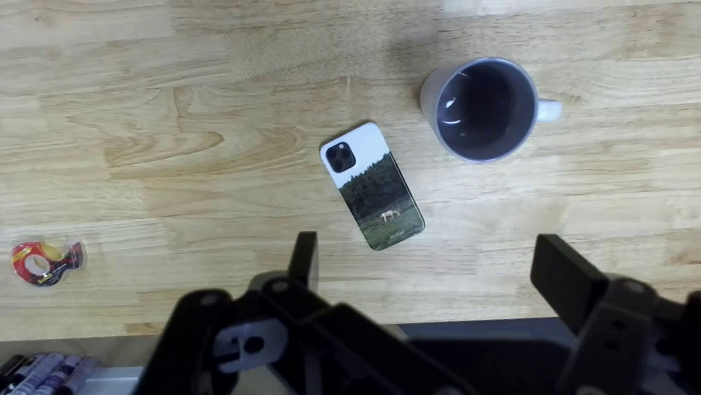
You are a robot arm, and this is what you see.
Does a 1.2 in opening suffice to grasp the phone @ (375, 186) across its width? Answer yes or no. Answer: No
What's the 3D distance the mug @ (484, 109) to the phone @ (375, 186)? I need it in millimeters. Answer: It's about 145 mm.
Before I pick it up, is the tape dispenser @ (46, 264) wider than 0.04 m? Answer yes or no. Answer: Yes
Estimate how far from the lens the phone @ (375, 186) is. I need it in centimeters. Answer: I'd say 47.1 cm.
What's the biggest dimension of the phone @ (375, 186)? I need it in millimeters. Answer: It's about 153 mm long.
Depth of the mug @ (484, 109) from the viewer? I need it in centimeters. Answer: Roughly 42.9 cm from the viewpoint.
